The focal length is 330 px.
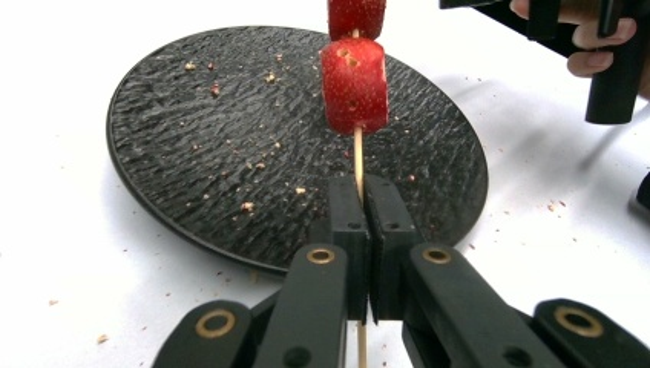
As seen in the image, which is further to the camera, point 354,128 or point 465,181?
point 465,181

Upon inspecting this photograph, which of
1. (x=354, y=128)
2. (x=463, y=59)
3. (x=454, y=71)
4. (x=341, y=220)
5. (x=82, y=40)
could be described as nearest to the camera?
(x=341, y=220)

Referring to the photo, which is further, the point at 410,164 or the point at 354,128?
the point at 410,164

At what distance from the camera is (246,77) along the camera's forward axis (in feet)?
0.72

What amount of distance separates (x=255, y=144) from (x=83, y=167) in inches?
3.28

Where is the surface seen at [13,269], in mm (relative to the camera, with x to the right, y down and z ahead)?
(-118, 32, 125)

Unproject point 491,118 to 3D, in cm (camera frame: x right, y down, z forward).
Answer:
(13.8, -5.4, 27.5)

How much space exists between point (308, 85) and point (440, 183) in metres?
0.11

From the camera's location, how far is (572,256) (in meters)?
0.19

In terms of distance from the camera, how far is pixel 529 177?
0.23m

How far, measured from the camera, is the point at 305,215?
6.07 inches

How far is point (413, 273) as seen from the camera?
0.07m

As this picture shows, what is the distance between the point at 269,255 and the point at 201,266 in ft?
0.11

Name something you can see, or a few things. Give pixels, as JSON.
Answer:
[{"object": "skewer", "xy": [357, 157]}]

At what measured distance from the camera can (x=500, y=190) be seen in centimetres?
21.5

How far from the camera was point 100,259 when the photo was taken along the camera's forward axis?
0.13 metres

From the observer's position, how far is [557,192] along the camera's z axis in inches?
8.94

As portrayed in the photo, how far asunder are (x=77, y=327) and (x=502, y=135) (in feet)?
0.93
